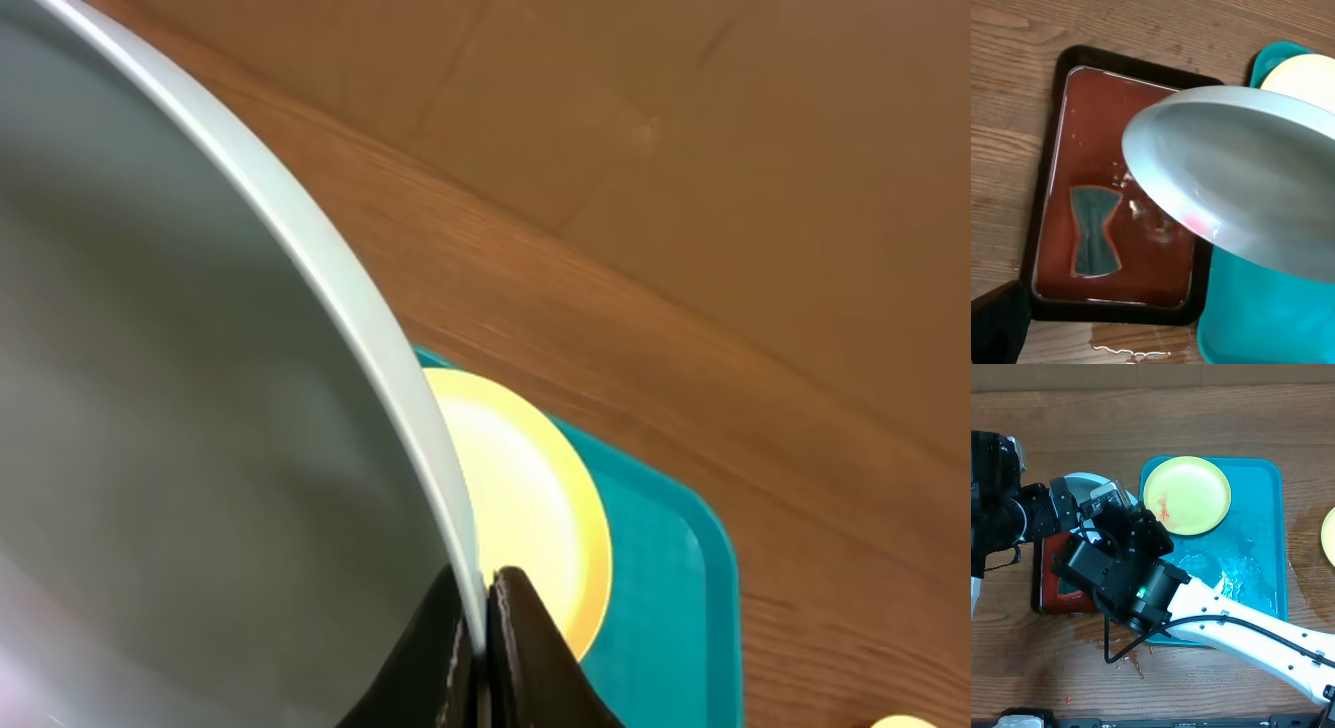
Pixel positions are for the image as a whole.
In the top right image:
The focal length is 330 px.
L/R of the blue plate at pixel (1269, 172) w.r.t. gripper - right
